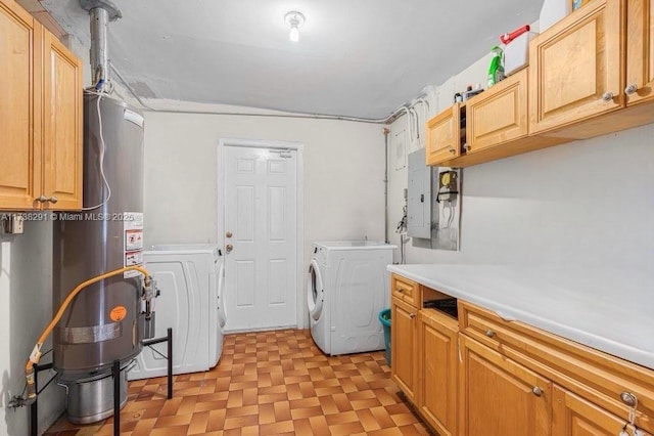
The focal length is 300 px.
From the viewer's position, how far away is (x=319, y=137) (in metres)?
3.36

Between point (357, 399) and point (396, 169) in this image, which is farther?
point (396, 169)

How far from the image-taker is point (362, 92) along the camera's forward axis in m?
2.74

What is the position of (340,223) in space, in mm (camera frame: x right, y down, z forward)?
(158, 64, 3404)

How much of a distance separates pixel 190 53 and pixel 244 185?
136cm

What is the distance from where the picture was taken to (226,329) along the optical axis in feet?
10.4

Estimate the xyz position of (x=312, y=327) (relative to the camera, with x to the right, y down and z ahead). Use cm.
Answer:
(-15, 110, 302)

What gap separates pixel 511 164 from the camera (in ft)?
5.89

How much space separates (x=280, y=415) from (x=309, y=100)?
2612mm

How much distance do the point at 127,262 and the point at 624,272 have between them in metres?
2.37

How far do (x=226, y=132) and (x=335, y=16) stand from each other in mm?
1790

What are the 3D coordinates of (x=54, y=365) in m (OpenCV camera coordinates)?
(-1.40, 0.76, 1.53)

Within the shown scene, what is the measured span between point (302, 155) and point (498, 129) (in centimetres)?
212

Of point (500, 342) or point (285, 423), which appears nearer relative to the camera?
point (500, 342)

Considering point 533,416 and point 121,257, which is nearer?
point 533,416

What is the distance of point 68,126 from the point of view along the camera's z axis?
1.42 metres

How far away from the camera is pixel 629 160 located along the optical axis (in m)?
1.22

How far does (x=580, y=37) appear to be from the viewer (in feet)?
3.64

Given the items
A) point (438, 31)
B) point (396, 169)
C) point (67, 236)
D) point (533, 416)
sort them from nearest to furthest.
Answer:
point (533, 416) < point (67, 236) < point (438, 31) < point (396, 169)

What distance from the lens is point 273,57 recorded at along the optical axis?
7.10 ft

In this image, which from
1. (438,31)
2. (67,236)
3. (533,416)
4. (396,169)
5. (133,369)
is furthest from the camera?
(396,169)

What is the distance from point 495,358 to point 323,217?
236 cm

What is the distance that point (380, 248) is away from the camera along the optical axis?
2.76 meters
